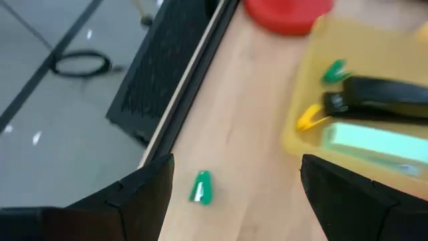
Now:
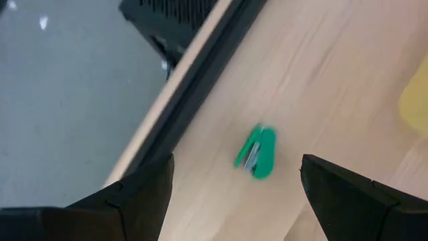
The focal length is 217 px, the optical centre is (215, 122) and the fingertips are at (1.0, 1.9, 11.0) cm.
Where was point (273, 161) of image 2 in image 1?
[212, 193]
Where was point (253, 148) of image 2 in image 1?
[199, 185]
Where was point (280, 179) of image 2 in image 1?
[219, 205]
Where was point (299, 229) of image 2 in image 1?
[243, 238]
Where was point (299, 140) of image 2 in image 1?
[227, 177]
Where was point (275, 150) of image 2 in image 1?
[212, 185]
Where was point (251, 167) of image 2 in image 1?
[198, 197]
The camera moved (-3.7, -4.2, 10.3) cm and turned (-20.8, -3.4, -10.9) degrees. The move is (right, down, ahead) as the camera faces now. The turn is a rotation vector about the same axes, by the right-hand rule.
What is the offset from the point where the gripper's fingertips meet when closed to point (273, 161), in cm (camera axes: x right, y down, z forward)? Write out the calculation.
Same point in image 1: (212, 193)
Lens distortion: small
Corrected for the turn = (212, 193) rotated by (20.8, 3.4, 10.9) degrees = (219, 112)
Disparity in x = 219 − 273 = -54 px
Pixels from centre = 219 − 215 = 4 px
Depth = (focal length × move right − pixels from centre × move ahead) ÷ disparity = (217 × (-3.7) − 4 × 10.3) ÷ (-54) = (-802.9 − 41.2) ÷ (-54) = -844.1 ÷ (-54) = 15.6 cm
Right of the camera = (x − centre x) × depth ÷ focal length = (273 − 215) × 15.6 ÷ 217 = 4.2 cm
Down from the camera = (y − centre y) × depth ÷ focal length = (161 − 122) × 15.6 ÷ 217 = 2.8 cm
From the fingertips = (right, down, depth) − fingertips = (4.2, 2.8, 15.6) − (1.0, 1.9, 11.0) = (3.2, 0.9, 4.6) cm
Between the fingers? no
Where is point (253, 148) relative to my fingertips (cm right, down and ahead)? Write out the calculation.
Same point in image 1: (199, 185)
Lens distortion: small
Corrected for the turn = (199, 185) rotated by (20.8, 3.4, 10.9) degrees = (208, 102)
Disparity in y = 102 − 148 = -46 px
Pixels from centre = 102 − 122 = -20 px
Depth = (focal length × move down − pixels from centre × move ahead) ÷ disparity = (217 × (-4.2) − (-20) × 10.3) ÷ (-46) = (-911.4 − (-206)) ÷ (-46) = -705.4 ÷ (-46) = 15.3 cm
Right of the camera = (x − centre x) × depth ÷ focal length = (253 − 215) × 15.3 ÷ 217 = 2.7 cm
Down from the camera = (y − centre y) × depth ÷ focal length = (148 − 122) × 15.3 ÷ 217 = 1.8 cm
From the fingertips = (right, down, depth) − fingertips = (2.7, 1.8, 15.3) − (1.0, 1.9, 11.0) = (1.7, -0.1, 4.3) cm
Between the fingers? no
